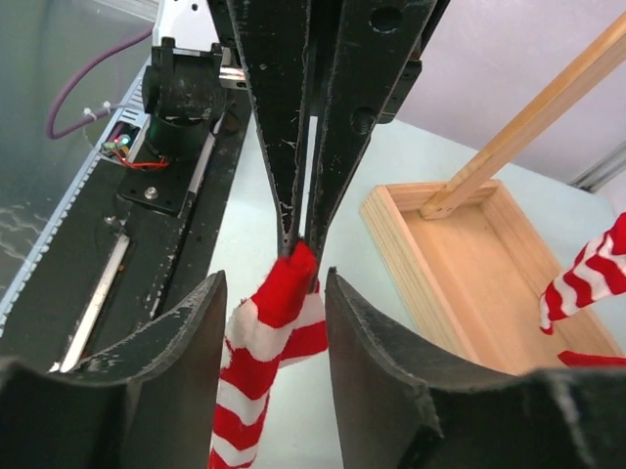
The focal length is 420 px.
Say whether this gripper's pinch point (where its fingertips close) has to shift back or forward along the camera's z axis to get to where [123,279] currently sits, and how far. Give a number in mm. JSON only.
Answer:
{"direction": "forward", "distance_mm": 254}

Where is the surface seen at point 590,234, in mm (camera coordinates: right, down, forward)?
(480, -1, 769)

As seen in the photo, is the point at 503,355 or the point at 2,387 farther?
the point at 503,355

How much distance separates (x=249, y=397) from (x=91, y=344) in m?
0.271

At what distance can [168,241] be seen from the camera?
0.446 m

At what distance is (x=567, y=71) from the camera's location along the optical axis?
43.9 cm

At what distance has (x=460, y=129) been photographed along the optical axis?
837mm

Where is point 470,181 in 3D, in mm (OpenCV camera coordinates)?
(201, -68, 558)

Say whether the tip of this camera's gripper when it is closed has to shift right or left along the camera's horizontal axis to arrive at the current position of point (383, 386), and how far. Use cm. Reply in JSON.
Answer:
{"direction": "right", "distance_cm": 2.6}

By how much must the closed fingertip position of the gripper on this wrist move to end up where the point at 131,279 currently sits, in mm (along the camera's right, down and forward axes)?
(-167, 28, 257)

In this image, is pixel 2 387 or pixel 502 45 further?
pixel 502 45

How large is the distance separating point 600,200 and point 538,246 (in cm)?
34.9

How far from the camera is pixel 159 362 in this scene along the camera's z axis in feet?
0.236

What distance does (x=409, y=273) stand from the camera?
0.510 meters

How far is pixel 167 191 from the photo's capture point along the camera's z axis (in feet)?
1.556

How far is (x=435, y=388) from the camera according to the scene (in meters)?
0.052

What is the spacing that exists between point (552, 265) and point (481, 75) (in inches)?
13.83

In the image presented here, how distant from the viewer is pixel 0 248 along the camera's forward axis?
370 millimetres

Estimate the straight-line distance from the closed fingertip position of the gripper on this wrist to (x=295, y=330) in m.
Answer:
0.022

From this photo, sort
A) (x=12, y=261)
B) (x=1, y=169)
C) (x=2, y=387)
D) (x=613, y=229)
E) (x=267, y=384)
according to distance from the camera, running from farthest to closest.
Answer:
(x=1, y=169), (x=12, y=261), (x=613, y=229), (x=267, y=384), (x=2, y=387)

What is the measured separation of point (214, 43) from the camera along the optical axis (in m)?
0.399

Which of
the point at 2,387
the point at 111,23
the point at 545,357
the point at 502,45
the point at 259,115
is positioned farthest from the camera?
the point at 502,45

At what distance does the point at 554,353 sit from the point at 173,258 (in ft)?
1.611

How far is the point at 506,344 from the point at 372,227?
219 millimetres

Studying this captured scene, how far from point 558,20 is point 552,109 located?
0.968 ft

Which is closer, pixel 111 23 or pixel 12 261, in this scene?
pixel 12 261

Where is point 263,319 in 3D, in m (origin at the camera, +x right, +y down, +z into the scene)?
(-0.017, 0.029, 0.145)
